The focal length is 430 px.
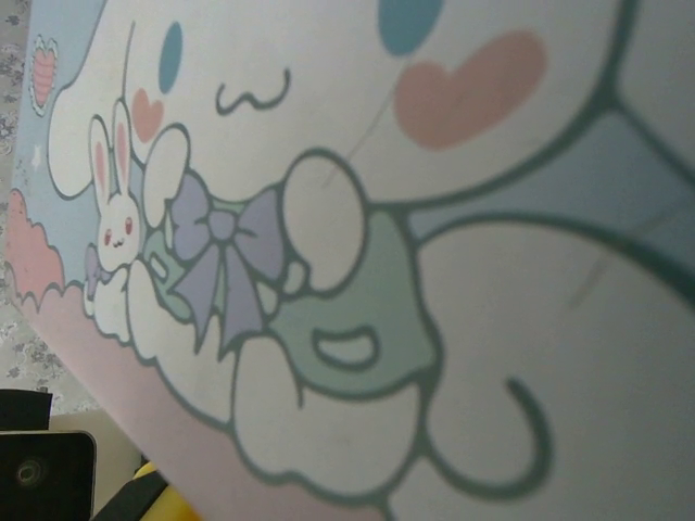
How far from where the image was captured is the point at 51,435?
0.14 meters

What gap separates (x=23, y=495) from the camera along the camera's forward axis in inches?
5.11

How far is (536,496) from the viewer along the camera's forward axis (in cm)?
4.9

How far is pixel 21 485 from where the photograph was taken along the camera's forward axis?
130mm

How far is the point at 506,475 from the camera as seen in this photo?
50mm

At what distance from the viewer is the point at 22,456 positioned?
133 millimetres
